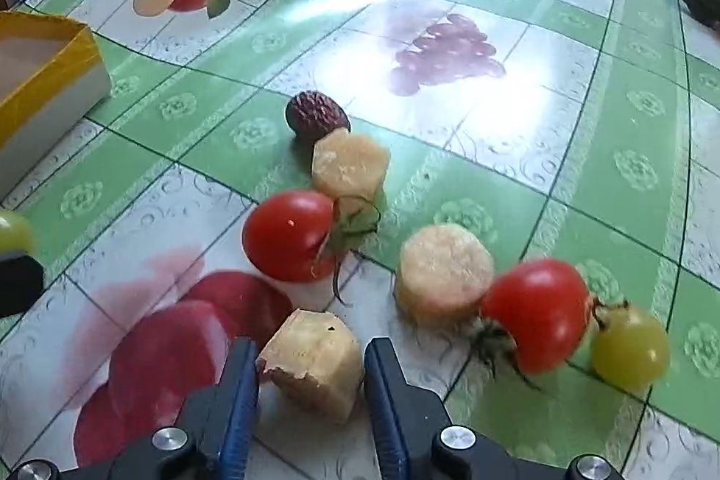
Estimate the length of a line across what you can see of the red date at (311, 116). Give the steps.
Real size ~ 2.1 cm
Endpoints: (289, 127), (337, 104)
Size in the image = sqrt((337 - 289)**2 + (127 - 104)**2) = 53 px
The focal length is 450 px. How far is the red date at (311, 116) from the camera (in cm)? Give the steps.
Distance = focal length * real size / size in the image = 450 * 2.1 / 53 = 17.8 cm
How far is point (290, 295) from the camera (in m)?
0.145
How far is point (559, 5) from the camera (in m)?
0.240
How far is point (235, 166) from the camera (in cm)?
18.3
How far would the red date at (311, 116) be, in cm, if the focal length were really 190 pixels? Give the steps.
Distance = focal length * real size / size in the image = 190 * 2.1 / 53 = 7.5 cm
